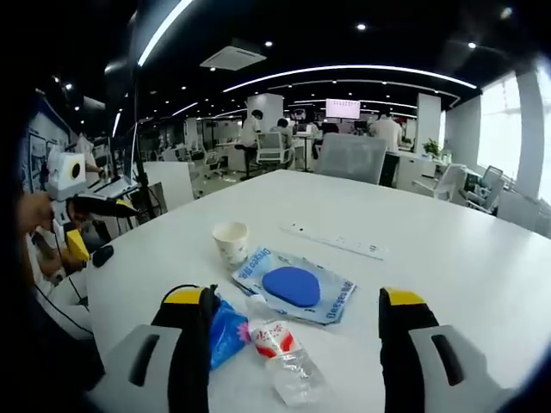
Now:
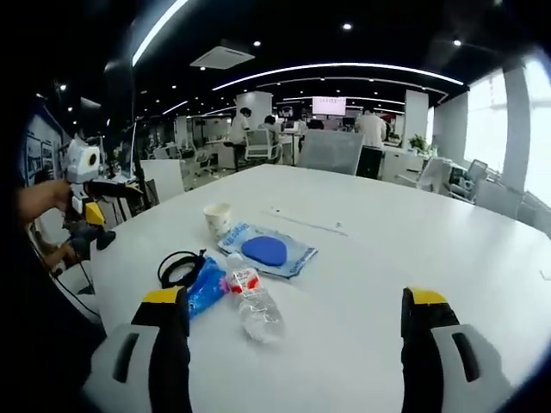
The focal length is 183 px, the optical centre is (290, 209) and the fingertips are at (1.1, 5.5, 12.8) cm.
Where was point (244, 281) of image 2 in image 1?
[275, 341]
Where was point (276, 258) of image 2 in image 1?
[308, 297]
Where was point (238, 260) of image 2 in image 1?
[262, 304]
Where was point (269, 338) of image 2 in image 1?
[308, 405]
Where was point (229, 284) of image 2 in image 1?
[254, 341]
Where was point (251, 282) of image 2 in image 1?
[285, 343]
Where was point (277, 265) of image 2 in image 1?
[309, 306]
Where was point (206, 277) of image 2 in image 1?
[221, 325]
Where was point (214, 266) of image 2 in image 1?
[231, 311]
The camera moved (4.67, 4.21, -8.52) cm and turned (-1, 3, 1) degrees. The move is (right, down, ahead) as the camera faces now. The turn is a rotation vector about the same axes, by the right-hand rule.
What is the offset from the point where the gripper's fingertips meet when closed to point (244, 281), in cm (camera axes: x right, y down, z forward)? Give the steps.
Match in image 1: (275, 341)
Lens distortion: too large to triangulate
Depth by eye ≈ 26.0 cm
Right of the camera ≈ -7.1 cm
Down from the camera ≈ 11.1 cm
Offset = (right, down, depth) - fingertips = (-7.1, 11.1, 26.0) - (1.1, 5.5, 12.8) = (-8.2, 5.6, 13.2) cm
Would closing now pinch that exact spot? no
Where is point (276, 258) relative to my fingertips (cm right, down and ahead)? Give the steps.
Match in image 1: (308, 297)
Lens distortion: too large to triangulate
Depth by eye ≈ 37.3 cm
Right of the camera ≈ -2.8 cm
Down from the camera ≈ 10.2 cm
Offset = (right, down, depth) - fingertips = (-2.8, 10.2, 37.3) - (1.1, 5.5, 12.8) = (-3.9, 4.7, 24.5) cm
Would closing now pinch that exact spot? no
